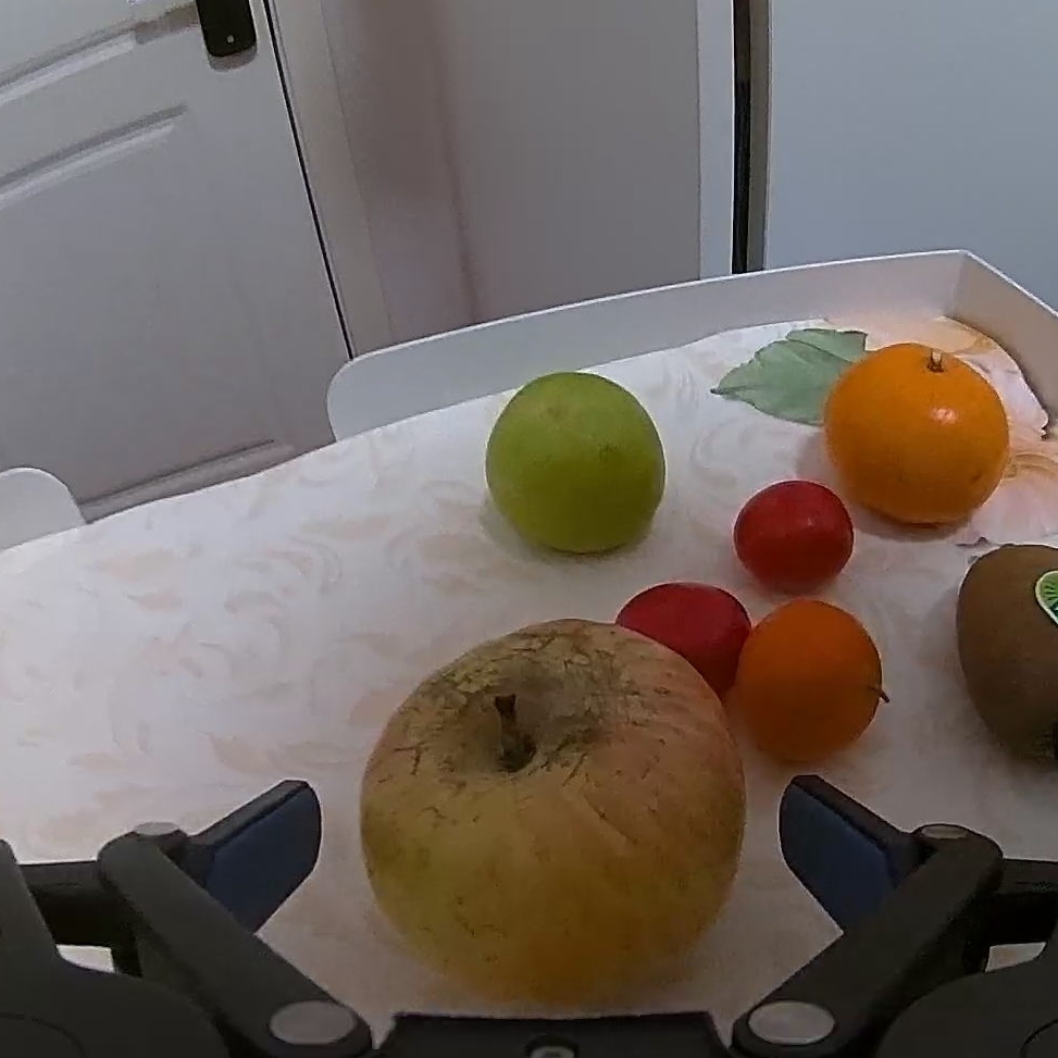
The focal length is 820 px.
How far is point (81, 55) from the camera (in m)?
0.71
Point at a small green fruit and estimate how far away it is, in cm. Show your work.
Position in the image: (572, 453)
Opposite edges: (575, 373), (575, 551)
Size in the image = 551 - 373 = 178 px
Physical size ~ 5.1 cm
Distance from the camera = focal length * physical size / size in the image = 820 * 5.1 / 178 = 23.5 cm
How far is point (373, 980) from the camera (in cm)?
16.1
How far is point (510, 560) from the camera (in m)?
0.24
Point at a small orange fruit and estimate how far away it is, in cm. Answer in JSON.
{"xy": [917, 434], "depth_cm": 21.3}
